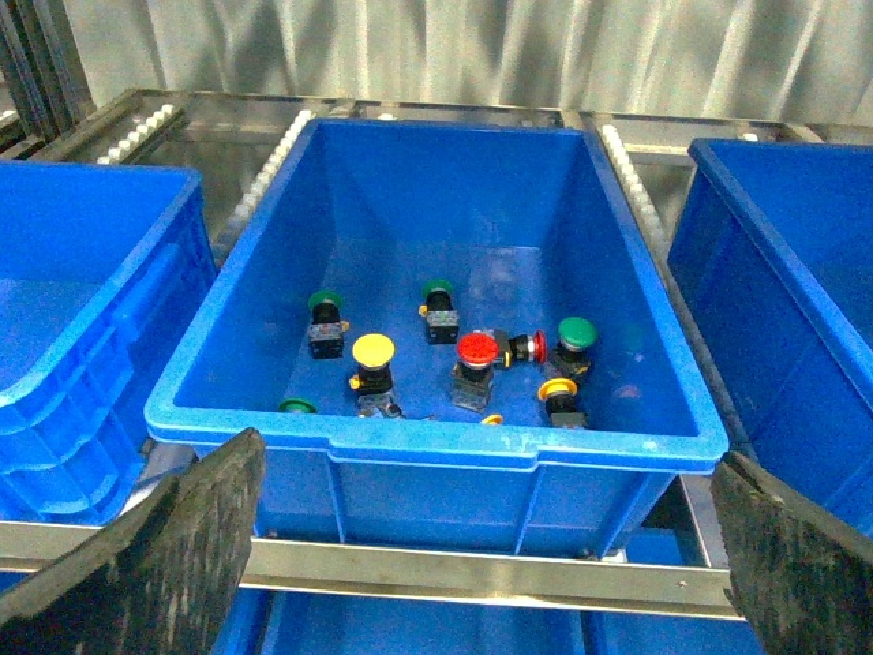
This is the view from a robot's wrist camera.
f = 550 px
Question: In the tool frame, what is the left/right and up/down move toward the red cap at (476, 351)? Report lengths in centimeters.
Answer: 3 to the right and 20 down

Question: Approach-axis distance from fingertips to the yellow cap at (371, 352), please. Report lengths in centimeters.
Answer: 36

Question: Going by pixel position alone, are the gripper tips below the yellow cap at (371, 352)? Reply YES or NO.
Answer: YES

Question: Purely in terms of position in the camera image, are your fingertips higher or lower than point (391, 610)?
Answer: higher

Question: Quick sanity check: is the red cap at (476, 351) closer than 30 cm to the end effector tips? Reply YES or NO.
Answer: NO

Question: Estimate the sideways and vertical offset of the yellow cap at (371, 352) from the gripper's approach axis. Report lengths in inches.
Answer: 3 to the left and 8 down

